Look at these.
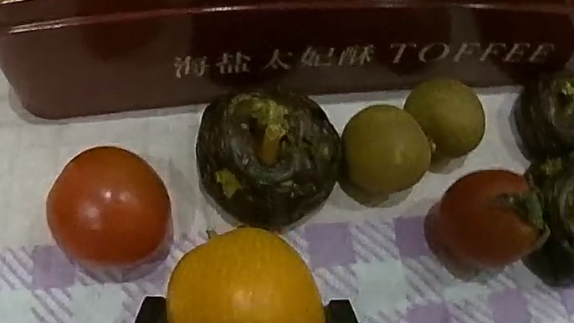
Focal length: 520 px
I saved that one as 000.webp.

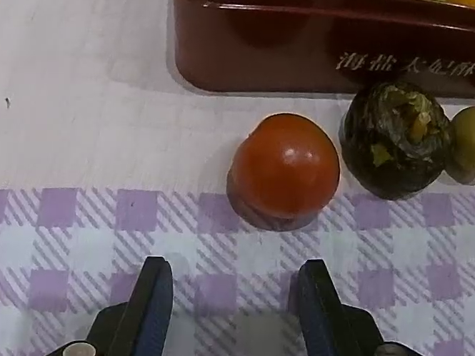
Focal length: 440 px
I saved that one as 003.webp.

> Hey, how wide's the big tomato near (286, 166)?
3.0 cm
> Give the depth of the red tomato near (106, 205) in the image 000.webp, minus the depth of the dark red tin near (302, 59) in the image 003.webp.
-2.5 cm
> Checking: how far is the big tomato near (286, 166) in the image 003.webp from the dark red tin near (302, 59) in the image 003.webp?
4.2 cm
